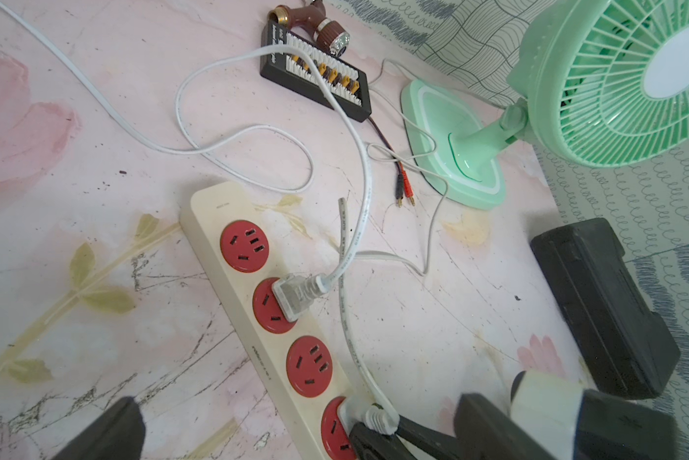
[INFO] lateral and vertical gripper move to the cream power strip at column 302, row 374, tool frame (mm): 1 to the right; 95 down
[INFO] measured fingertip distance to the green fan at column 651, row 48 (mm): 418
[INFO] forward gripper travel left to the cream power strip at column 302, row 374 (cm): 9.4
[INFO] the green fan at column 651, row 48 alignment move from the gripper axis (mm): 312 to the right; 88 up
